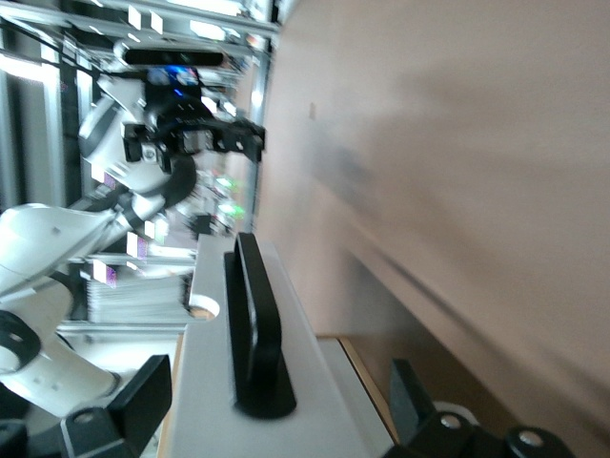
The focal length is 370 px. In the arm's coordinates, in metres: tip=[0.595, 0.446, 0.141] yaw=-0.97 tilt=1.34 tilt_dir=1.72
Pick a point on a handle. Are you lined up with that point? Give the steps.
Handle: pixel (254, 325)
Spot straight below the gripper: (538, 357)
Error right in the picture ≈ -0.014 m
Error up in the picture ≈ 0.018 m
Picture right, in the arm's axes = (cos(yaw), sin(yaw)) = (cos(-0.97), sin(-0.97)) = (0.565, -0.825)
Picture up, in the arm's axes = (-sin(yaw), cos(yaw)) = (0.825, 0.565)
Move = error right * picture right + error up * picture up = -0.014 * (0.565, -0.825) + 0.018 * (0.825, 0.565) = (0.007, 0.022) m
New position = tip + move = (0.595, 0.446) + (0.007, 0.022) = (0.602, 0.468) m
Length of the move = sqrt(0.007^2 + 0.022^2) = 0.023 m
Lined up (within 0.02 m)? 0.023 >= 0.02, so no
